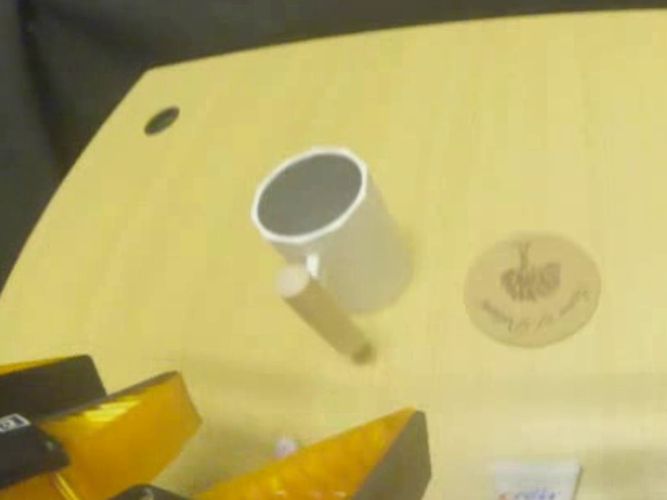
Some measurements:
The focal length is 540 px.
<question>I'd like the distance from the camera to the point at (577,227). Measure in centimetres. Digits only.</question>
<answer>35.4</answer>
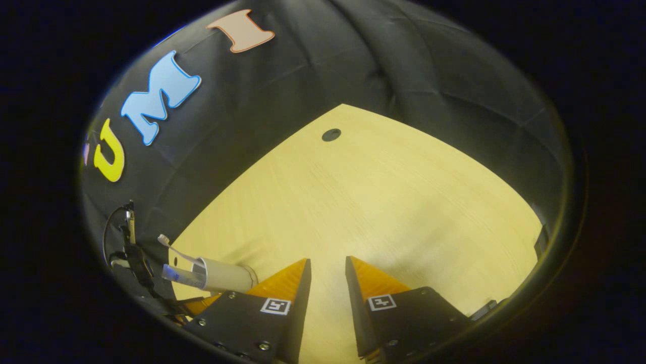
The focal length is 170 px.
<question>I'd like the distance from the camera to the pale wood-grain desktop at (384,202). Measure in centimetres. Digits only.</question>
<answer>25.3</answer>
